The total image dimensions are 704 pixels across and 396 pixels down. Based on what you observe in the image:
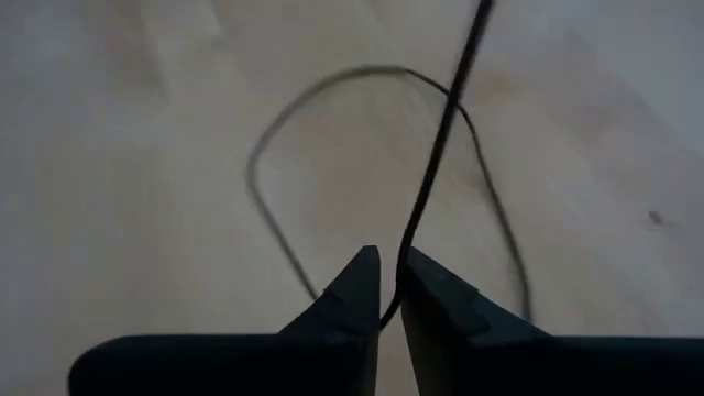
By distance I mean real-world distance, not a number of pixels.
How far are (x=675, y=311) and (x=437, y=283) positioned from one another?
0.421 ft

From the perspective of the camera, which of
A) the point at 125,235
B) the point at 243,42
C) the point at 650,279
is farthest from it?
the point at 243,42

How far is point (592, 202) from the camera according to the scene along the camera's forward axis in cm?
15.9

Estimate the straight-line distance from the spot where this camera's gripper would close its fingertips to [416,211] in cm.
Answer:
5.9

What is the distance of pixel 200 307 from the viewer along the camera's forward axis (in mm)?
163

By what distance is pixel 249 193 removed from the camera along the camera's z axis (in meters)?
0.180

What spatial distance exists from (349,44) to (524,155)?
4.50 inches

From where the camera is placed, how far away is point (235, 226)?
0.573 ft

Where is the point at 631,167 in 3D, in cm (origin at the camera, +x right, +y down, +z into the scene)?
(12.7, -1.4, 16.2)

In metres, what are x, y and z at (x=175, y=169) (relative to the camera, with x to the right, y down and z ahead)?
(-0.096, -0.016, 0.190)

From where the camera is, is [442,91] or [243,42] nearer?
[442,91]

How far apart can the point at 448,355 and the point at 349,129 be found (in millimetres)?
139

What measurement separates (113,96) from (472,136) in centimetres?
20.9

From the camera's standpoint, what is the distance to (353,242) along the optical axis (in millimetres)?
165

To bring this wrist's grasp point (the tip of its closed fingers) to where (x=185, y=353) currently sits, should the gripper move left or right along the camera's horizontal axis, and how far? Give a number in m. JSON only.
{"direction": "left", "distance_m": 0.027}

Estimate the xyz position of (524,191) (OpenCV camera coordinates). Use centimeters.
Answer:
(7.8, -0.3, 16.4)

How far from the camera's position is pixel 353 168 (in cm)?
17.8

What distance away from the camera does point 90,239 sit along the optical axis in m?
0.181

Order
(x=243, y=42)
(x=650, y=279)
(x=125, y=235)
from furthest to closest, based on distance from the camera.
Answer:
(x=243, y=42) > (x=125, y=235) > (x=650, y=279)

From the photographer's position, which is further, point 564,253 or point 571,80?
point 571,80

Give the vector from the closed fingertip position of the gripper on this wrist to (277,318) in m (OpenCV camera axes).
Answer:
(-0.044, 0.034, 0.048)

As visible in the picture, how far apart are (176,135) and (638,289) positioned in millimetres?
233

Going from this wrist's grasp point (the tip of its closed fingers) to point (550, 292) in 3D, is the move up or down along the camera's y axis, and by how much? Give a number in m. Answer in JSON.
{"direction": "down", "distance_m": 0.020}

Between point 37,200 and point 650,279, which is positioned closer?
point 650,279

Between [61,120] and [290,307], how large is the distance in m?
0.183

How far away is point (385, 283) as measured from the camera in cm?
15.7

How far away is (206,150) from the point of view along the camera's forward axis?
0.192 m
